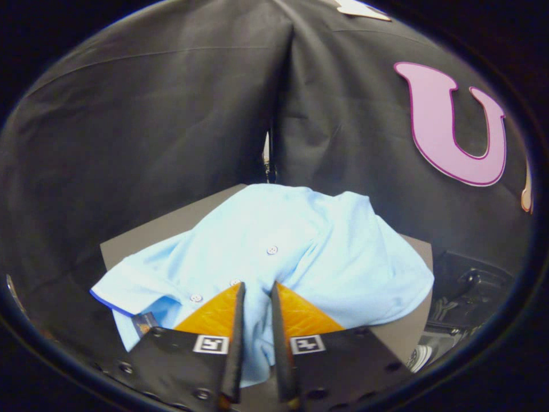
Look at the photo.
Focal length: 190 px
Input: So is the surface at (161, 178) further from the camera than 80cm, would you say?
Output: no
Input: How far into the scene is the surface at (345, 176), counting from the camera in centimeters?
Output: roughly 49cm
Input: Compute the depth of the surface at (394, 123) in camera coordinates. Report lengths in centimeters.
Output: roughly 34cm
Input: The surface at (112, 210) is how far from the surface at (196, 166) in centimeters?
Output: roughly 26cm
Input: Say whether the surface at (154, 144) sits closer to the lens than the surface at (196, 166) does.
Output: yes
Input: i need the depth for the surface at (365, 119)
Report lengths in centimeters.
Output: roughly 38cm
